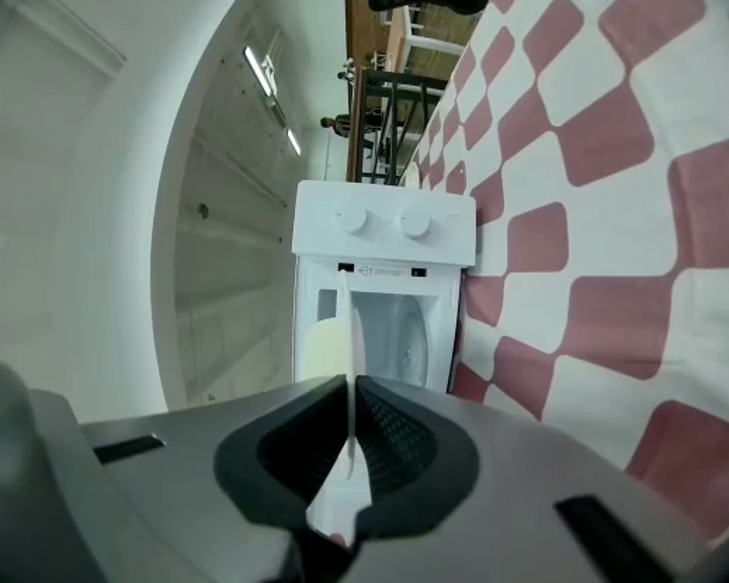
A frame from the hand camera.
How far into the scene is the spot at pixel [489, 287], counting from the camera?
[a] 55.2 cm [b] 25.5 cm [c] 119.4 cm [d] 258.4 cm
b
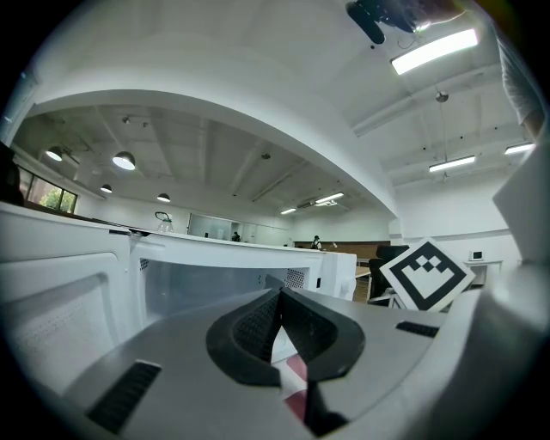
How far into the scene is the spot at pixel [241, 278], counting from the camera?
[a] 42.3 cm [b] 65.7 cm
a
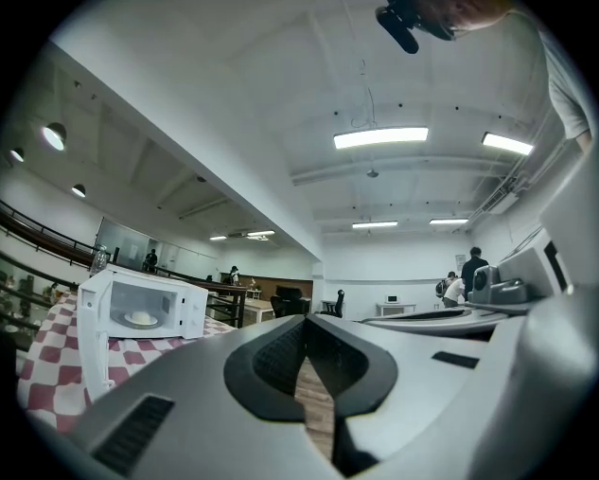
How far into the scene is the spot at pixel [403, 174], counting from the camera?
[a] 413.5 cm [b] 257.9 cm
b
